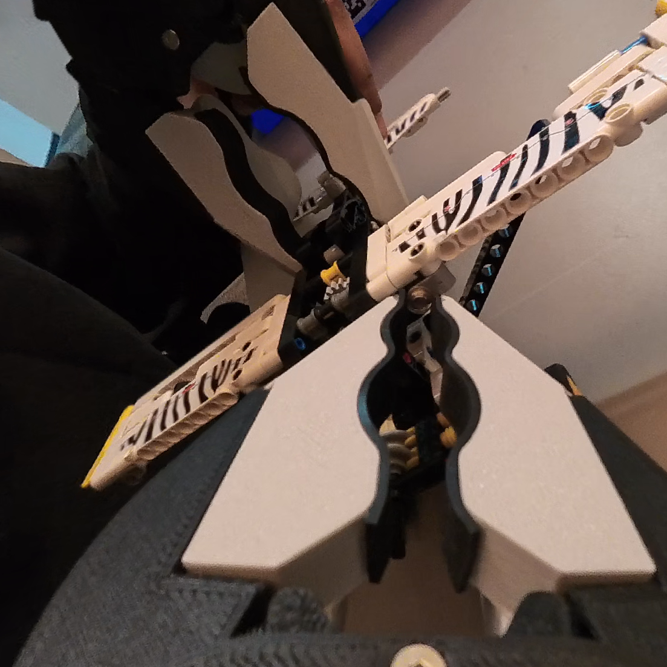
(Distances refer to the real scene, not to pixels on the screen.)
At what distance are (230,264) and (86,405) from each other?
0.165 metres

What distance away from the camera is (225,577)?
66mm

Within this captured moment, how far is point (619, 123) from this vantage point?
0.378ft

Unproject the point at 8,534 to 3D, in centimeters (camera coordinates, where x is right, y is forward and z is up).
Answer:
(-16.4, 29.0, -10.6)

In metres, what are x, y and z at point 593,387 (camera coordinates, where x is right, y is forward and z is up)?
(0.110, 0.188, -0.023)

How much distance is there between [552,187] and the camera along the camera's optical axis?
12.8 cm

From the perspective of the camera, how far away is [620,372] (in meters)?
0.182

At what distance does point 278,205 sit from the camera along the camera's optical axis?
0.736ft

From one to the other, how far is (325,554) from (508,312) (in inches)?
7.43

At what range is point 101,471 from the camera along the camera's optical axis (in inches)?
8.64

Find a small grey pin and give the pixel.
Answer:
(418,297)

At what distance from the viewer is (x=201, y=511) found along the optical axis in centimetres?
7.6

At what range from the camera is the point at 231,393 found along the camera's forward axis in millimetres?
179

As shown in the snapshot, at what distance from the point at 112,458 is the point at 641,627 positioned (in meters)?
0.212
